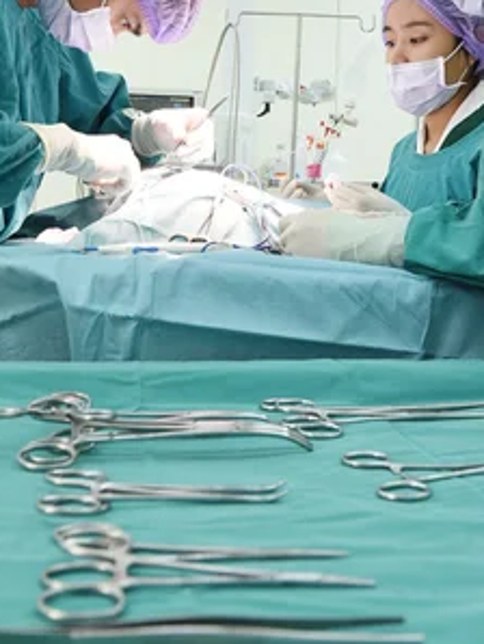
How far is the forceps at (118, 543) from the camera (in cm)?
58.2
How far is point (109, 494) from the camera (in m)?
0.699
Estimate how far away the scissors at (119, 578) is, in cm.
54.0
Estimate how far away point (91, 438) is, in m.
0.867
